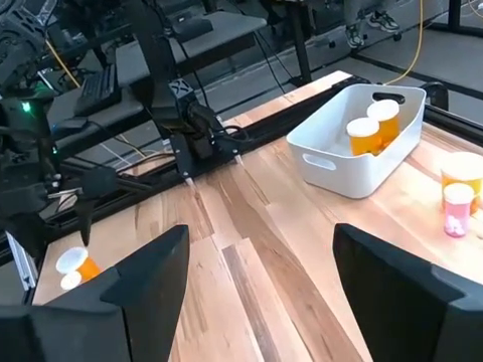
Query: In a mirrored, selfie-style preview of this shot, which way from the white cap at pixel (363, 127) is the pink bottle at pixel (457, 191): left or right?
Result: Left
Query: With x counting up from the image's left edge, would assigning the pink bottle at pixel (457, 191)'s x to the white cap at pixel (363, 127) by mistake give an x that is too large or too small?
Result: Too large
